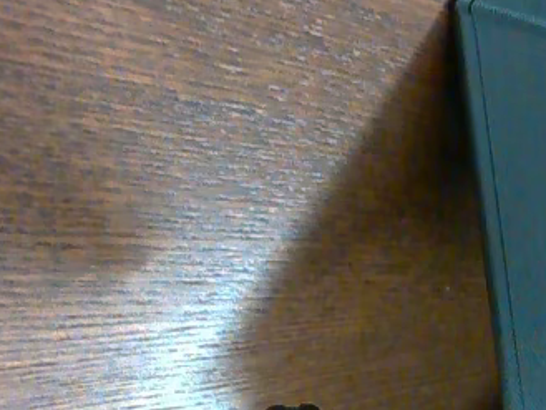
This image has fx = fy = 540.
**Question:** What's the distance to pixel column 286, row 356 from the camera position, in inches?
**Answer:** About 5.2 inches.

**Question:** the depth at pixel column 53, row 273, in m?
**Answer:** About 0.101 metres.

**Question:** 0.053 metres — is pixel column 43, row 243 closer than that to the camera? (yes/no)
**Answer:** No.

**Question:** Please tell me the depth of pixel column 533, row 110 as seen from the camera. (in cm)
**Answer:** About 13.2 centimetres.

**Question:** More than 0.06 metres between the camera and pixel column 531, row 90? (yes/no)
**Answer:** Yes.

